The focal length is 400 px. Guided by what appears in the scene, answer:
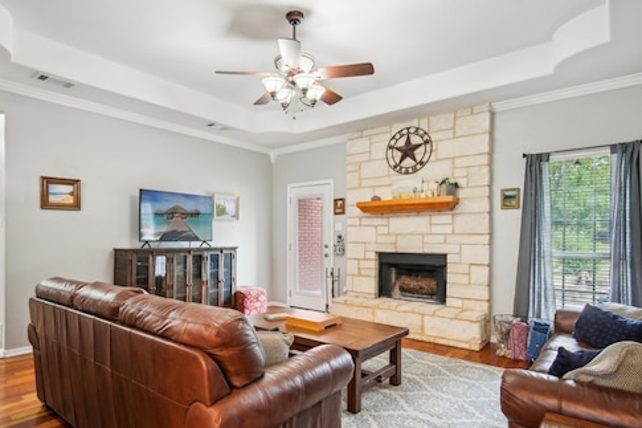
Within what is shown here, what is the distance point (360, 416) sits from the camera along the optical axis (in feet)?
8.94

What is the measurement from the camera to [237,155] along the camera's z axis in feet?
21.1

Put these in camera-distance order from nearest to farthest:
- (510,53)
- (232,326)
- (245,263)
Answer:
(232,326) → (510,53) → (245,263)

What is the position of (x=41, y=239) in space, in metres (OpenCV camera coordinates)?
(-3.02, 0.27, 4.00)

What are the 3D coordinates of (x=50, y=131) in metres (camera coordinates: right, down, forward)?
(-2.97, -0.90, 4.13)

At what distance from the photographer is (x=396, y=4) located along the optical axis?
130 inches

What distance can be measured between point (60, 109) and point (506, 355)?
5.51 metres

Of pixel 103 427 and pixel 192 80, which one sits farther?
pixel 192 80

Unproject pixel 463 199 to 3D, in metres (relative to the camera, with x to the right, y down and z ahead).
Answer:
(1.71, -0.16, 5.05)

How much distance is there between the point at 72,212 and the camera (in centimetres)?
427

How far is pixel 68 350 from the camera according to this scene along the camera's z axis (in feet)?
7.24

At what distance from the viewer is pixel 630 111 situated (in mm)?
4266

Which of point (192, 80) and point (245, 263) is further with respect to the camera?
point (245, 263)

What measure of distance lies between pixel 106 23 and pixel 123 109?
1.50m

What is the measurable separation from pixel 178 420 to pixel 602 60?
4.39 metres

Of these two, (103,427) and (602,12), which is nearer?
(103,427)

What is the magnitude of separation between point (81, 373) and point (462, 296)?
4.21 meters

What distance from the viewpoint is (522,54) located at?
4.26 meters

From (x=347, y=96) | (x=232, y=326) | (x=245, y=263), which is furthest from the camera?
(x=245, y=263)

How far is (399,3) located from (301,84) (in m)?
0.97

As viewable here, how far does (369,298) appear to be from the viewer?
5.64m

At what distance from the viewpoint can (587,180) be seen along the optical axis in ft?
14.6

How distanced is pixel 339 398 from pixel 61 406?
1.82 meters
